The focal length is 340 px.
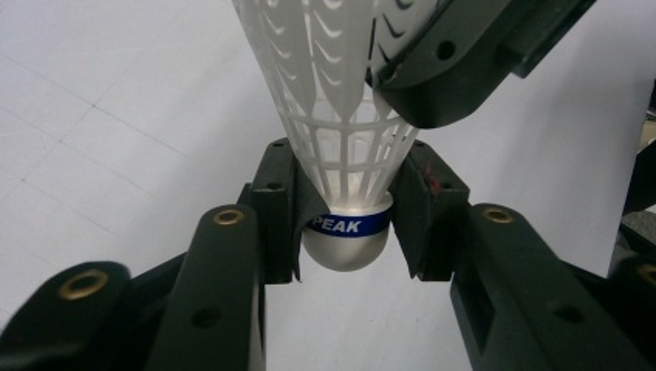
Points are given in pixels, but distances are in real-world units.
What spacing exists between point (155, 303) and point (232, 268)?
1.9 cm

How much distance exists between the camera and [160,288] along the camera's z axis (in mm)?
69

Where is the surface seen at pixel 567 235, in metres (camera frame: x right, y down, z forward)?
(0.158, 0.033, 0.221)

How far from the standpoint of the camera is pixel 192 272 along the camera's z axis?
0.06m

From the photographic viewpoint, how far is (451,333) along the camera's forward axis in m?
0.20

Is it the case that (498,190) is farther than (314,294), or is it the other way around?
(498,190)

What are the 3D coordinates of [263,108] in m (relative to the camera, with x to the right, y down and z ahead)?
(-0.044, -0.053, 0.229)

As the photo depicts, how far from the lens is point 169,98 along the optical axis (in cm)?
22.6

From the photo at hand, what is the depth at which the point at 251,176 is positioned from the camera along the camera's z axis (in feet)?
0.70

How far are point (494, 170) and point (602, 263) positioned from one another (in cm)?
8.9

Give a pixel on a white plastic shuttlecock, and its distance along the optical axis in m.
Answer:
(341, 116), 0.072 m

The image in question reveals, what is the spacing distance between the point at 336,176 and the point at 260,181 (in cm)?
1.9

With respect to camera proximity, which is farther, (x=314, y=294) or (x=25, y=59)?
(x=25, y=59)

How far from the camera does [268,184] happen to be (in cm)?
8.5

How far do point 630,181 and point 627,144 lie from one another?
28mm

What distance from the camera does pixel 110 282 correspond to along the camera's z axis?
58 mm

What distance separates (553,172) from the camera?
0.23 meters

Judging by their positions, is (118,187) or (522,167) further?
(522,167)
